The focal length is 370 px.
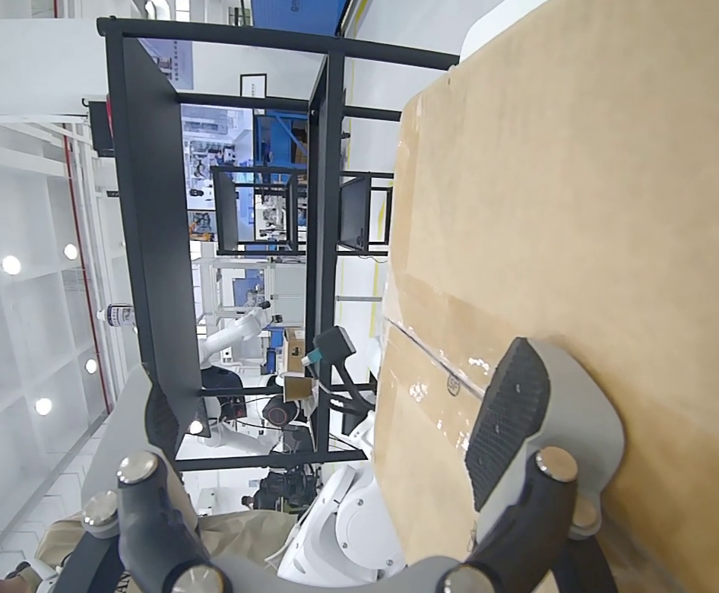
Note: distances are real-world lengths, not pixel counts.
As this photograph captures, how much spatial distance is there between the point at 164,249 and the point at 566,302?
0.759 m

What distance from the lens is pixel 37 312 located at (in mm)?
4257

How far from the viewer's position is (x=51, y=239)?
4555 mm

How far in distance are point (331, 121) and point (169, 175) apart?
37.2 cm

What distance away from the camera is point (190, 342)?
0.875 m

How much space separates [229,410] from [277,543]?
33.85 inches

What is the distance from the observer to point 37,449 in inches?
160.14

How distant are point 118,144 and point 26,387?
16.365 ft

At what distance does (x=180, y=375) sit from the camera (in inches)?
31.27

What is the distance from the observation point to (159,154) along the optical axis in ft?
2.345

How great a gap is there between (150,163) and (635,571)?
2.604 ft

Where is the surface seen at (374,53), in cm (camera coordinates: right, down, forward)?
(2.3, -38.5, 60.6)

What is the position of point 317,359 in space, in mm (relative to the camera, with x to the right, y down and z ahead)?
(-43, 67, 371)

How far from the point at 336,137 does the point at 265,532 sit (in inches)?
27.77

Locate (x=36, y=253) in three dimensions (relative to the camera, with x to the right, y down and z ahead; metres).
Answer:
(-3.878, -0.508, 4.301)

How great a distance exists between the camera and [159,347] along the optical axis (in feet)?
2.215

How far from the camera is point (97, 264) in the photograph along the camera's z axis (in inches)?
196.51

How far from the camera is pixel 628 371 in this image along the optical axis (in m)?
0.089
